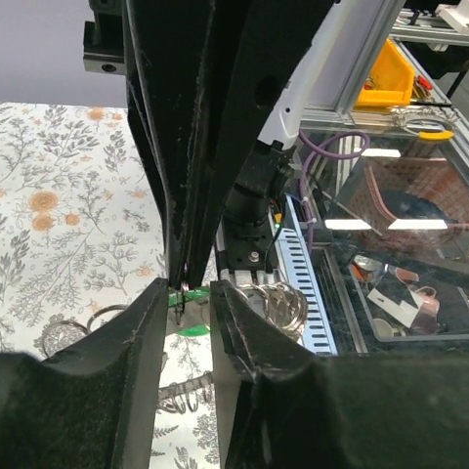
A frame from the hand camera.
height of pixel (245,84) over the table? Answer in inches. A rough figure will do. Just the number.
14
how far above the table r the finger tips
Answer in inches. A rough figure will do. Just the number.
11
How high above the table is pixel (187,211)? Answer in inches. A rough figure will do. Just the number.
13
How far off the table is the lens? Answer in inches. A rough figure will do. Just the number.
16
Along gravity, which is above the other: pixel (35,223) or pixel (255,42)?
pixel (255,42)
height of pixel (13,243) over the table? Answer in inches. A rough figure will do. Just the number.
0
